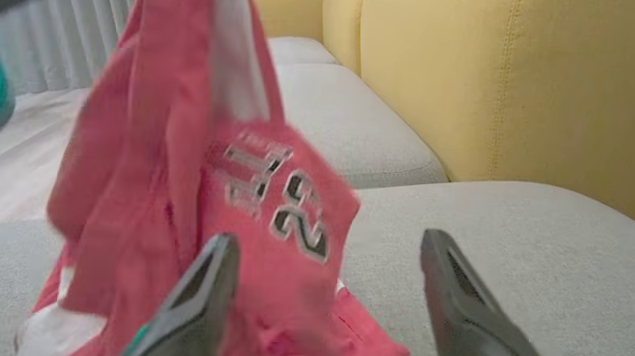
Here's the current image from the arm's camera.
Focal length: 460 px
### I'm wondering how far point (440, 261) is from point (539, 323). Answer in meters.
0.241

### Report the depth value at point (546, 143). Answer in meters.
0.629

### From the viewpoint of this shot, is point (571, 258) under 0.17 metres away?
No

